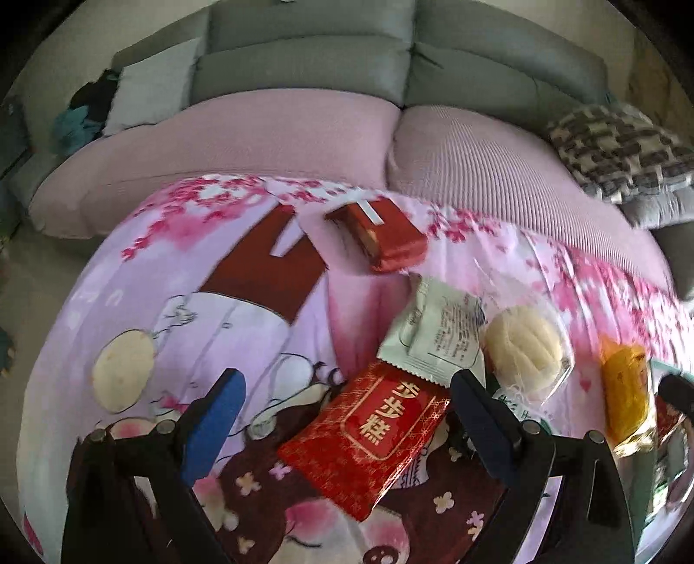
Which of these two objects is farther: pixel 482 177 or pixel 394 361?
pixel 482 177

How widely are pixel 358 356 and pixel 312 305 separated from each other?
0.044m

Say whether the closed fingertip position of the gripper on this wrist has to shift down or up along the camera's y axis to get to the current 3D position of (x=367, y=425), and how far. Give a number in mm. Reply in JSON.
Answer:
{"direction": "down", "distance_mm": 31}

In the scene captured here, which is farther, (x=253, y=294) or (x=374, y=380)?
(x=253, y=294)

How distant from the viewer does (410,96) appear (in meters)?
0.613

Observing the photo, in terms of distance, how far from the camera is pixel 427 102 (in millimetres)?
604

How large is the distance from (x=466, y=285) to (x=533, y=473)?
0.540 feet

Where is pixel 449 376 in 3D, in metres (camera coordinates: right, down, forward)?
(0.056, 0.042, 0.132)

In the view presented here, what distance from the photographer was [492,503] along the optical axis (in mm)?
104

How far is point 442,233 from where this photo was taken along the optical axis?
229mm

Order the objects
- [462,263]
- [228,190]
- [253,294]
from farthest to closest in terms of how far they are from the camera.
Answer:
1. [228,190]
2. [462,263]
3. [253,294]

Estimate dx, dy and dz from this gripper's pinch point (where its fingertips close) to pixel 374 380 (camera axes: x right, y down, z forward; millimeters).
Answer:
(16, 10, 11)

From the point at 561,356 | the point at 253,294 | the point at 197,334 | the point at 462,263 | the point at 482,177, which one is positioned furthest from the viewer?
the point at 482,177

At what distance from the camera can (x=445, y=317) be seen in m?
0.146

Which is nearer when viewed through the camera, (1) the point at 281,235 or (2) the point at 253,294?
(2) the point at 253,294

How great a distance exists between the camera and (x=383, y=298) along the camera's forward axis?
7.04 inches

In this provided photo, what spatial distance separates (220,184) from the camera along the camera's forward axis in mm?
264

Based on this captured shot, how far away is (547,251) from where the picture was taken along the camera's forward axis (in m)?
0.232

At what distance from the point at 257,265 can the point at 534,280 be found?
24.1 centimetres

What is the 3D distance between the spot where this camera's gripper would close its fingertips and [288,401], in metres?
0.039

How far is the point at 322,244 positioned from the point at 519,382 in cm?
16.7

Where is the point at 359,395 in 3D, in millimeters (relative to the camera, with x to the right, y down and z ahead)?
(7, 52, 137)

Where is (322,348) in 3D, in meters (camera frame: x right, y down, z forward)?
(-0.014, 0.029, 0.155)

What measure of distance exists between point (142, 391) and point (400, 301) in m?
0.183

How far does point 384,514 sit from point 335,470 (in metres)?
0.038

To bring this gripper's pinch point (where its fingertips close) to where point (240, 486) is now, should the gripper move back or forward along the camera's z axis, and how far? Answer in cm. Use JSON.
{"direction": "back", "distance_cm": 2.1}

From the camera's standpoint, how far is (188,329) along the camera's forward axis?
152 millimetres
